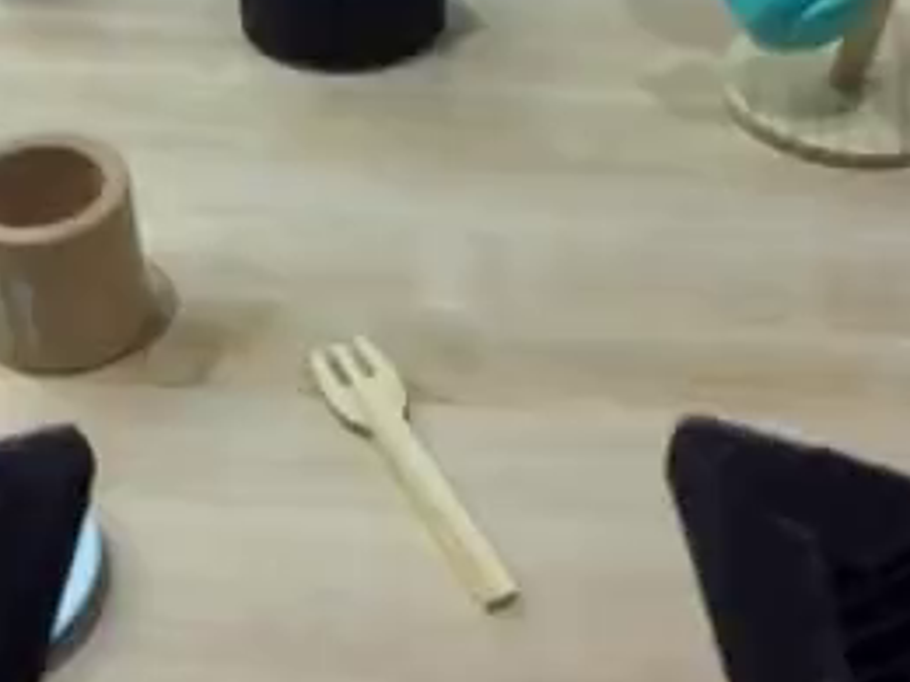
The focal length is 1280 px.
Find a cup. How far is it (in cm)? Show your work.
Pixel: (50, 250)
Edges: (13, 142), (97, 364)
Apparent span = sqrt((97 - 13)**2 + (364 - 142)**2) = 237 px
True span ~ 7.8 cm
Depth = focal length * true span / apparent span = 1280 * 7.8 / 237 = 42.1 cm
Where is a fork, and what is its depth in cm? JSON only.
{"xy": [411, 463], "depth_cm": 39.3}
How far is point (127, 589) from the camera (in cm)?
36.6
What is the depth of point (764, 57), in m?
0.551
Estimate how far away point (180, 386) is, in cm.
42.3
